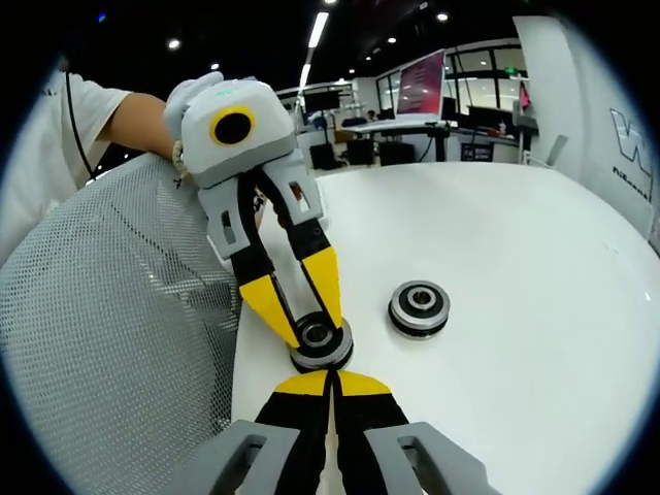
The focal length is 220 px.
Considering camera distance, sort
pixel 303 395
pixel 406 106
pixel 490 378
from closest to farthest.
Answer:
pixel 303 395
pixel 490 378
pixel 406 106

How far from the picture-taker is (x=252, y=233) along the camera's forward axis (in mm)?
140

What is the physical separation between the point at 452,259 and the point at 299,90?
4.91 metres

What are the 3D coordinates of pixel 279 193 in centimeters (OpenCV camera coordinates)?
(-3.6, -4.7, 14.2)

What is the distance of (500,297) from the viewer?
5.67 inches

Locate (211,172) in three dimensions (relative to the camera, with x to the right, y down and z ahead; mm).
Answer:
(-80, -60, 121)

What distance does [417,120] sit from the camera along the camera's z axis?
524mm

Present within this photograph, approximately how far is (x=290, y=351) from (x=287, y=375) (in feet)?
0.07

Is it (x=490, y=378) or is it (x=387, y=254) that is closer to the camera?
(x=490, y=378)

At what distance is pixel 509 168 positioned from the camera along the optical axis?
0.44 metres

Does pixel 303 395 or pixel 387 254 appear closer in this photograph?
pixel 303 395

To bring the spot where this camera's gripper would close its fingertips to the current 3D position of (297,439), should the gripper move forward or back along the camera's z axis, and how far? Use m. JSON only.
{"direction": "back", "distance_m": 0.077}

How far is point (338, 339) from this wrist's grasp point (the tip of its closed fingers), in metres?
0.01

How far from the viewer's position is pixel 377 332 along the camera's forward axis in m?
0.15

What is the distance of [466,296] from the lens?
155mm

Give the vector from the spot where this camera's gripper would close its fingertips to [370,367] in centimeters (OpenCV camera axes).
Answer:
(2.0, 0.6, 0.2)

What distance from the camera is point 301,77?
3.26 meters

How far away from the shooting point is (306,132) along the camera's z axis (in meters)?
3.02

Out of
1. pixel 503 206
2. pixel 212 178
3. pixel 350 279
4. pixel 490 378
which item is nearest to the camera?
pixel 490 378

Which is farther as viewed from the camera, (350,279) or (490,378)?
(350,279)

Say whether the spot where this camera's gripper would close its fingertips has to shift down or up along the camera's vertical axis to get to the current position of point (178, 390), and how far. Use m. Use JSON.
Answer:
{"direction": "down", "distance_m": 0.037}

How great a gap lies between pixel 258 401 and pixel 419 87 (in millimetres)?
786

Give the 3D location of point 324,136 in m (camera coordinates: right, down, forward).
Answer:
(-0.128, -1.952, 2.990)

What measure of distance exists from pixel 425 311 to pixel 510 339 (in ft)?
0.25

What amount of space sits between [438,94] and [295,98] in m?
4.32

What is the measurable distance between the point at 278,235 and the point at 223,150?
177mm

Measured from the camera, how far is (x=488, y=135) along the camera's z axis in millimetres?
1364
